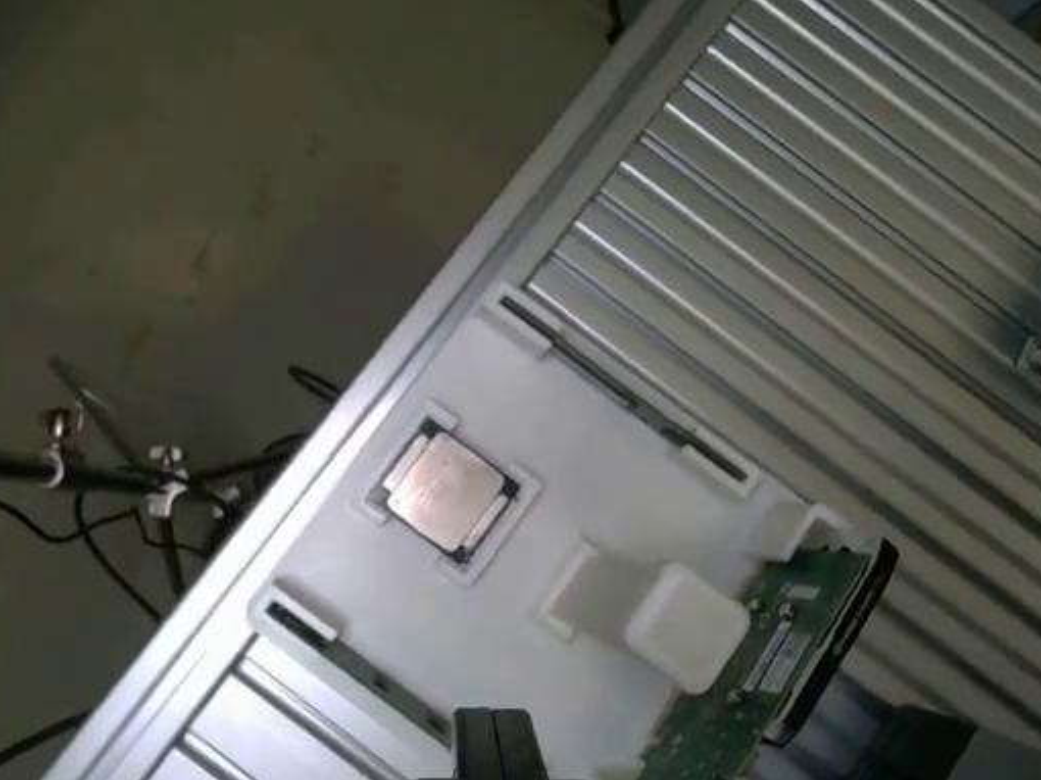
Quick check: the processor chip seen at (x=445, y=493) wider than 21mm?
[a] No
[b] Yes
b
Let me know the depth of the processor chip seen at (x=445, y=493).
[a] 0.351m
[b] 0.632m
a
